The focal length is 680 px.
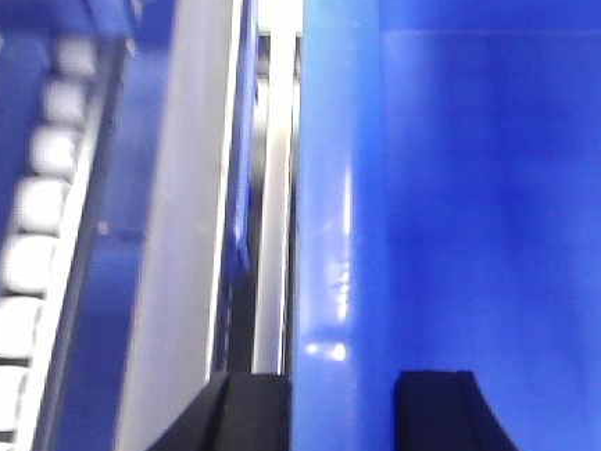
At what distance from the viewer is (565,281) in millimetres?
275

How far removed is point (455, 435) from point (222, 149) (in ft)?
0.870

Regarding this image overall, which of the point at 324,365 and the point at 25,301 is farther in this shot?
the point at 25,301

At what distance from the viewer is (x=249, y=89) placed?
36.4 centimetres

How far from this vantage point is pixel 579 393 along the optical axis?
259 mm

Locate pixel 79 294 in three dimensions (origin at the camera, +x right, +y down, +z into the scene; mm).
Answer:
(-118, 37, 377)

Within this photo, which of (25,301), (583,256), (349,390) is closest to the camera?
(349,390)

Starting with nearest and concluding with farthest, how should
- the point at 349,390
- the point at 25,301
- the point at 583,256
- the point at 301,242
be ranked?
the point at 349,390, the point at 301,242, the point at 583,256, the point at 25,301

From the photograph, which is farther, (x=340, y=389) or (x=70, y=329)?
(x=70, y=329)

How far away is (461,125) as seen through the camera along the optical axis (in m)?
0.300

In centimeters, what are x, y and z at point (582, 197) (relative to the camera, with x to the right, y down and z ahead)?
(12.0, -1.2, 28.9)

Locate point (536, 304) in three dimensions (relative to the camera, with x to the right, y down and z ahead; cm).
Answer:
(9.4, 3.1, 27.1)

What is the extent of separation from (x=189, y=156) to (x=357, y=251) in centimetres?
23.4

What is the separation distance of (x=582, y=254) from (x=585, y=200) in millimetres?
25

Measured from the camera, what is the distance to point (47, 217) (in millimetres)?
392

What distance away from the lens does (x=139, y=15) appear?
1.466ft

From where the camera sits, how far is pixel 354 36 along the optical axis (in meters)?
0.152

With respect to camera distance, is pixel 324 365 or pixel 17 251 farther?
pixel 17 251

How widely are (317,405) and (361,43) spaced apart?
87 mm

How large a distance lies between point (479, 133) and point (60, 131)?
258 mm

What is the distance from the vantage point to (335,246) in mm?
121

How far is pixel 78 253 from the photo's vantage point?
1.270 feet
